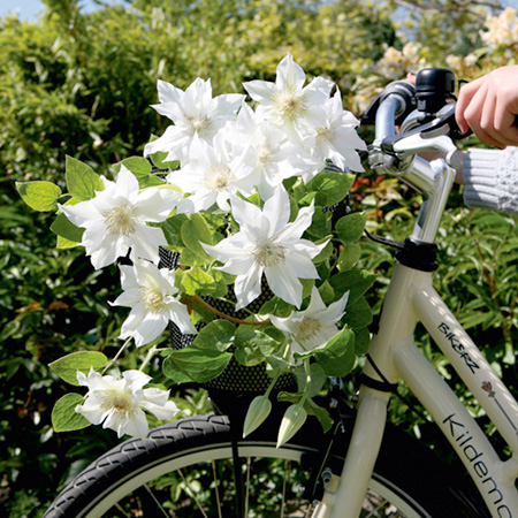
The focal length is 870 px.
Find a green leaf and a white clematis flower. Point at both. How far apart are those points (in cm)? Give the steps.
Green leaf: at (195, 364), depth ≈ 97.5 cm
White clematis flower: at (268, 250), depth ≈ 92.0 cm
Difference across the image ≈ 15.2 cm
Depth difference = 97.5 − 92.0 = 5.5 cm
Distance = √(difference across the image² + depth difference²) = √(15.2² + 5.5²) = 16.2 cm
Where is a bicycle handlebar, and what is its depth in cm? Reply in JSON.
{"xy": [416, 143], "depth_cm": 107.4}
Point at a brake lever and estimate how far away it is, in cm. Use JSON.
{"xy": [429, 138], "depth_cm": 106.8}
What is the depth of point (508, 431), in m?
1.138
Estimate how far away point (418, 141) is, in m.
1.073
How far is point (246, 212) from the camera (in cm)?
90.9
